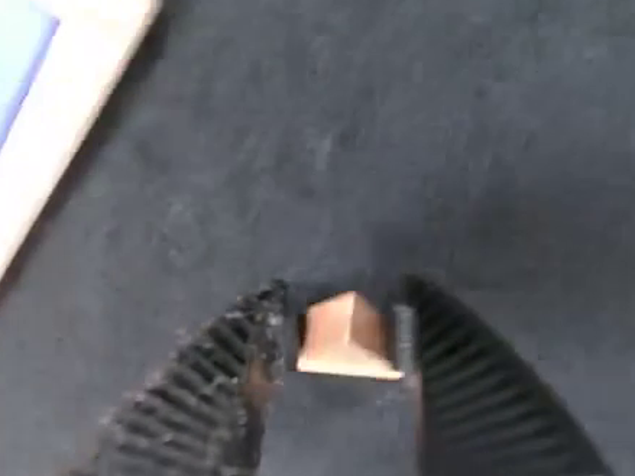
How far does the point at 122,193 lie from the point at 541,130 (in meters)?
0.087

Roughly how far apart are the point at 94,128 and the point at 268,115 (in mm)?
36

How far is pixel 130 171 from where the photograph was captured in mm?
138

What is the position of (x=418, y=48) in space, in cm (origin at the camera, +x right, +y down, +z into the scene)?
(1.8, -3.4, 11.7)

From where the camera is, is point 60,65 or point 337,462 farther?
point 337,462

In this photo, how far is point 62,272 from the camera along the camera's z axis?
156 millimetres

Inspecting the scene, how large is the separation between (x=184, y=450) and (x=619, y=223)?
0.095 metres

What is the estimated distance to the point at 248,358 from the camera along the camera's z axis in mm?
106

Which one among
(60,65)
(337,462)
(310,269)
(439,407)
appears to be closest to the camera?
(439,407)

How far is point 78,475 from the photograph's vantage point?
0.286 feet

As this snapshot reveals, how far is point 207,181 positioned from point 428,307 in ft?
0.175

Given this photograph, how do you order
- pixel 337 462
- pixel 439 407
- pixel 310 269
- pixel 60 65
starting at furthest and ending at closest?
pixel 337 462 > pixel 310 269 > pixel 60 65 > pixel 439 407

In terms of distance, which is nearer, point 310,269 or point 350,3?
point 350,3

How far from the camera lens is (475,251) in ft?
0.459

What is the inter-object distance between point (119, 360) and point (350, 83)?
0.311 feet

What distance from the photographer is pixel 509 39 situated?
11.4 cm

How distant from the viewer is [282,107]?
12.6cm

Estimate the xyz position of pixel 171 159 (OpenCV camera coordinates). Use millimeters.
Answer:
(-30, -16, 135)

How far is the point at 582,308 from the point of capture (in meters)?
0.145

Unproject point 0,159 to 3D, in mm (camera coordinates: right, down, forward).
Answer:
(-64, -16, 135)

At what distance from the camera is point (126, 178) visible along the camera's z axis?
139 mm

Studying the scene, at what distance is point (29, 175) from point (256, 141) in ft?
0.155

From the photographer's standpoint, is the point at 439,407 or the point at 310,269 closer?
the point at 439,407
